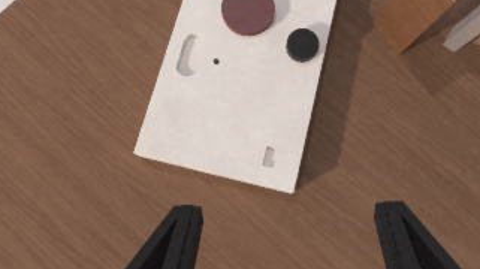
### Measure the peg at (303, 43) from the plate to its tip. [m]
0.008

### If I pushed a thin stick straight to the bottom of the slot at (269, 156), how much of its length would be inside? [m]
0.004

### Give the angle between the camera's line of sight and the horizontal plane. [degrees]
81

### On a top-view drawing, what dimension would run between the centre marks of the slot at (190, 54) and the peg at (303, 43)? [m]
0.082

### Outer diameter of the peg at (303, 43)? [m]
0.024

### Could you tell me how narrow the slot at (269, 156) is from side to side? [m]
0.008

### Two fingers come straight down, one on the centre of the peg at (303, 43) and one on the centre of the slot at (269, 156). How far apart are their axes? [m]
0.086

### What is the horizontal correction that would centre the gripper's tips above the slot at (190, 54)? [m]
0.119

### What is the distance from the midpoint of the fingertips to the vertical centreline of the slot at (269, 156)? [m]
0.036

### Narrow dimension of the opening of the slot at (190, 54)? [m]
0.015

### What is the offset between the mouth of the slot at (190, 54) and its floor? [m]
0.005

